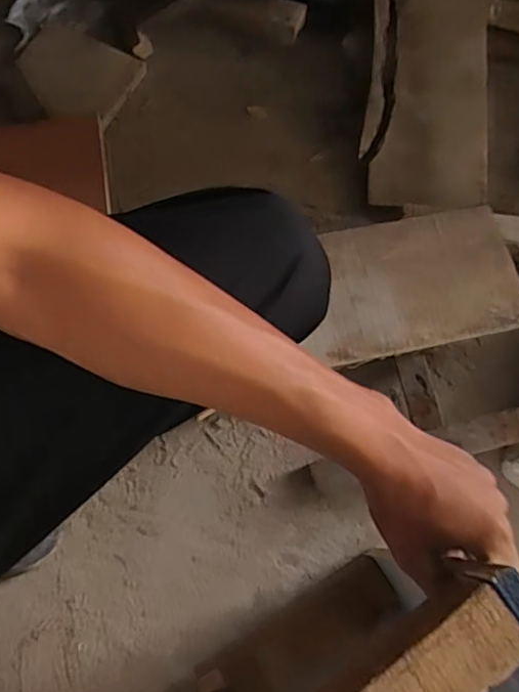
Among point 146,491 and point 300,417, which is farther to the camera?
point 146,491

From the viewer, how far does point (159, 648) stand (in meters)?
0.565

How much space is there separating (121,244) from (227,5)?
0.605 metres

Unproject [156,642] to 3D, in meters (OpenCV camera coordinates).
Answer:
(-0.100, 0.285, 0.566)

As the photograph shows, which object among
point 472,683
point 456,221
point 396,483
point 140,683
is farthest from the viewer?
point 456,221

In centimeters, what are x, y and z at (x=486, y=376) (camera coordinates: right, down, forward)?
(26.1, 3.4, 67.3)

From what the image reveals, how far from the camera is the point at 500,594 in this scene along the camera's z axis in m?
0.317

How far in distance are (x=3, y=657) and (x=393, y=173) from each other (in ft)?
2.194

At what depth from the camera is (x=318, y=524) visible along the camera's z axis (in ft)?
1.982

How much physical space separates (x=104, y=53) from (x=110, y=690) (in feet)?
2.368

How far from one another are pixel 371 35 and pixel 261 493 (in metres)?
0.590

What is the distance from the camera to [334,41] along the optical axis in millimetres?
748

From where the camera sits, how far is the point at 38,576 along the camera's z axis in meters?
0.573

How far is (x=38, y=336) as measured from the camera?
0.923ft

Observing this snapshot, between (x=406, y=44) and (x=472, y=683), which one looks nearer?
(x=472, y=683)

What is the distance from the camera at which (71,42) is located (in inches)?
28.88

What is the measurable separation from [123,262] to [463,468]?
0.244 metres

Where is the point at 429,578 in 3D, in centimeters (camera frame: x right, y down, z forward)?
(10.4, 14.2, 36.2)

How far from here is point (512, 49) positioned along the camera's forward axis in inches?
30.57

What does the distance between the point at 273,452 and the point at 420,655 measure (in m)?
0.327

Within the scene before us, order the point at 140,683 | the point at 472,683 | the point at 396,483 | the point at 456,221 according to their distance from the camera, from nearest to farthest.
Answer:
the point at 472,683 < the point at 396,483 < the point at 140,683 < the point at 456,221

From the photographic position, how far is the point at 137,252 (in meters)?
0.289

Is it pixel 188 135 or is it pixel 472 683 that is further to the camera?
pixel 188 135
